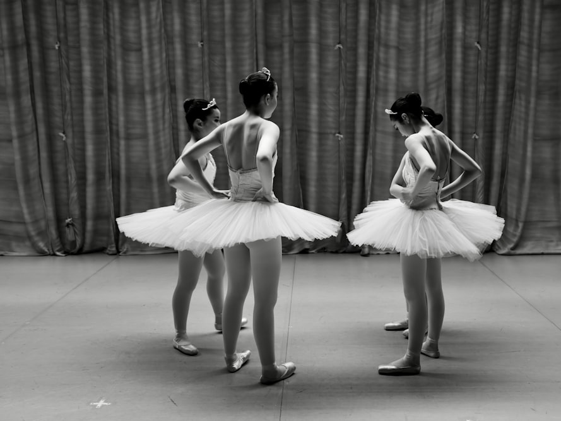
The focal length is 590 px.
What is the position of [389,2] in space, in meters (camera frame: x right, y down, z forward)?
(1.00, -1.91, 5.40)

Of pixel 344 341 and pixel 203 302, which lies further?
pixel 203 302

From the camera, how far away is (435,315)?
116 inches

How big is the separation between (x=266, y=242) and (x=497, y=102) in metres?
3.86

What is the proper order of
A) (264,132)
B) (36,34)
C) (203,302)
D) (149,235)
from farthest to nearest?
(36,34) > (203,302) > (149,235) > (264,132)

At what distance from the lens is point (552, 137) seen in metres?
5.55

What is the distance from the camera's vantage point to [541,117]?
5546 millimetres

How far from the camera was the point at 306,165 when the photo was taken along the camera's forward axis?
5659 mm

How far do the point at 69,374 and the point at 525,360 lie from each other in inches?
88.3

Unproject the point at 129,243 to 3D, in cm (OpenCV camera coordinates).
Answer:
(-149, 33, 575)

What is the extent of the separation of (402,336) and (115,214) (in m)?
3.35

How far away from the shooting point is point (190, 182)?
2889 mm

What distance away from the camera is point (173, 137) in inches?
224

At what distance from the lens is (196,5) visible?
550 cm

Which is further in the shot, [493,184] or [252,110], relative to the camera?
[493,184]

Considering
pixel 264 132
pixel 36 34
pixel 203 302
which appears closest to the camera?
pixel 264 132

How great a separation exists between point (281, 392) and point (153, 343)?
992mm

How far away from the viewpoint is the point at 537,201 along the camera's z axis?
18.5 feet

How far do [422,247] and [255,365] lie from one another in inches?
40.0

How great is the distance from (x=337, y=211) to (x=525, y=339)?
2.68 meters

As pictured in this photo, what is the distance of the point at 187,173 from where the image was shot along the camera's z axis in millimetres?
2935

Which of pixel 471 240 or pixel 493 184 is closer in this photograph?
pixel 471 240

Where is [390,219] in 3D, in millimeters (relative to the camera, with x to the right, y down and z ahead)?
(538, 46, 2866)
